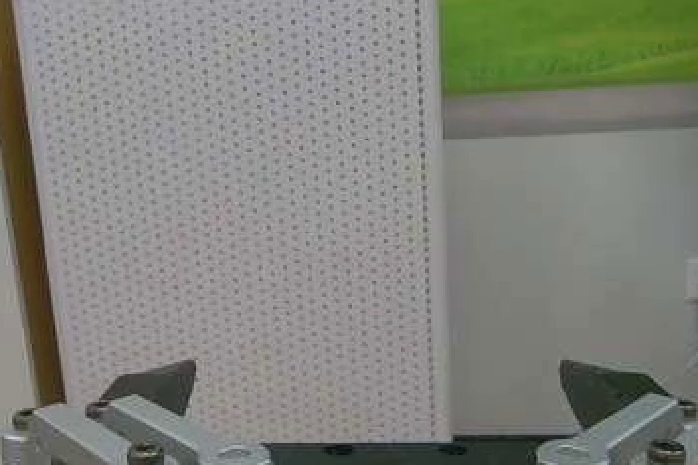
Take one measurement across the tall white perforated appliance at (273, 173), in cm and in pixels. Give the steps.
Real size: about 53.2 cm
Opposite edges: (37, 181), (439, 169)
Size in pixels = sqrt((439 - 37)^2 + (181 - 169)^2) = 402 px
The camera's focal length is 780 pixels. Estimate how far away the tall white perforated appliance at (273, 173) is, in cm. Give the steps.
Depth = focal length * real size / size in pixels = 780 * 53.2 / 402 = 103.2 cm
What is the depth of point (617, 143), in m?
1.46
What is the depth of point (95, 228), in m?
1.05
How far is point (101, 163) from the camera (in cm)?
102.6
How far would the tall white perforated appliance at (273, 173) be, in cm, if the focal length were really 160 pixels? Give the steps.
Depth = focal length * real size / size in pixels = 160 * 53.2 / 402 = 21.2 cm
